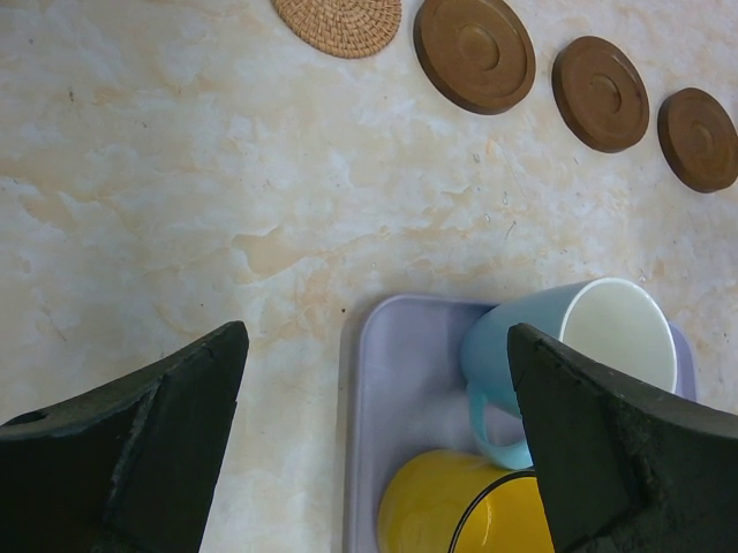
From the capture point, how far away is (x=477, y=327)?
290 mm

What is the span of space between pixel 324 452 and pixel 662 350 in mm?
196

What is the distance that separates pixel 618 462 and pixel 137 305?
23.2cm

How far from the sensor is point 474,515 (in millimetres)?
273

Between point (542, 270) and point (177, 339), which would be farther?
point (542, 270)

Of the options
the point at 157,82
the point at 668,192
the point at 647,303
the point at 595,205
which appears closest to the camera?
the point at 647,303

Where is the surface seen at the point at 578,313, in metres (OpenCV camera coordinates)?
(0.120, 0.022, 0.265)

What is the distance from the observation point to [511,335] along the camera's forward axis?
14.6 centimetres

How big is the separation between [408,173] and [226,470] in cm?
22.0

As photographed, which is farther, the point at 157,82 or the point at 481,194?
the point at 481,194

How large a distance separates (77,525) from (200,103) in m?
0.253

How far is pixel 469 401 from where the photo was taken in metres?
0.270

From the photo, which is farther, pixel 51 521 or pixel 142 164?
pixel 142 164

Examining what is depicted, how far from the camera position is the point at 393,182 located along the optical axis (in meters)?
0.312

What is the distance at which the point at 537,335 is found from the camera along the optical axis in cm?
12.8

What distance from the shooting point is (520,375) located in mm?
136

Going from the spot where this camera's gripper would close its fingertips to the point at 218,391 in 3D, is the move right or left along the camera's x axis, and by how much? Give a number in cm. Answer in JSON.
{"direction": "left", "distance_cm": 4.4}

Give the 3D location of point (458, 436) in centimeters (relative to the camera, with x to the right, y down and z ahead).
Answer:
(5.5, 10.4, 29.3)

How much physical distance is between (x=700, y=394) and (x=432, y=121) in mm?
336

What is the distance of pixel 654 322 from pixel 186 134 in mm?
284

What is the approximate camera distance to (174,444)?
0.098 m

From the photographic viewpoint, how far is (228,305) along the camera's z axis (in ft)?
0.840

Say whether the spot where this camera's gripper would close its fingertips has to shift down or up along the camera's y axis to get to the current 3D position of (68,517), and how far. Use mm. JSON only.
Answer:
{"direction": "down", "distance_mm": 17}

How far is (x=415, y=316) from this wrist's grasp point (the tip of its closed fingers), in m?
0.148

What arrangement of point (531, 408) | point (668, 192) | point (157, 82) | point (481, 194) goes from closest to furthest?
point (531, 408)
point (157, 82)
point (481, 194)
point (668, 192)

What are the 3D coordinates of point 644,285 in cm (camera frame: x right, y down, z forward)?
(23.6, 0.7, 39.2)

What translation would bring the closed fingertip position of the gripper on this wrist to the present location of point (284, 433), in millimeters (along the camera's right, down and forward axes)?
(-52, 70, 106)
